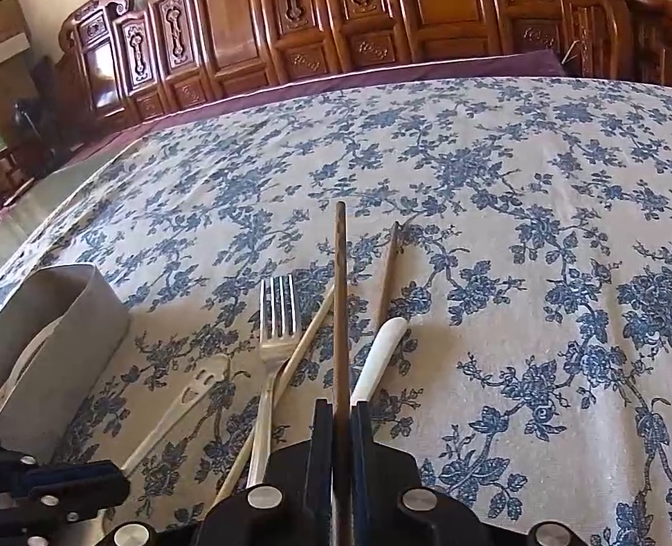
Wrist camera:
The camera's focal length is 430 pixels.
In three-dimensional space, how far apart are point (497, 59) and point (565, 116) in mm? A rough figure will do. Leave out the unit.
721
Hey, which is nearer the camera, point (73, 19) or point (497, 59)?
point (497, 59)
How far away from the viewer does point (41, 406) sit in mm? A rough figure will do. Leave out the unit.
220
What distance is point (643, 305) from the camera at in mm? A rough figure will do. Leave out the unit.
200
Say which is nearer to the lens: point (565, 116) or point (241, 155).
point (565, 116)
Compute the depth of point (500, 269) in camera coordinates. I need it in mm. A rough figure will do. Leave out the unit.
253
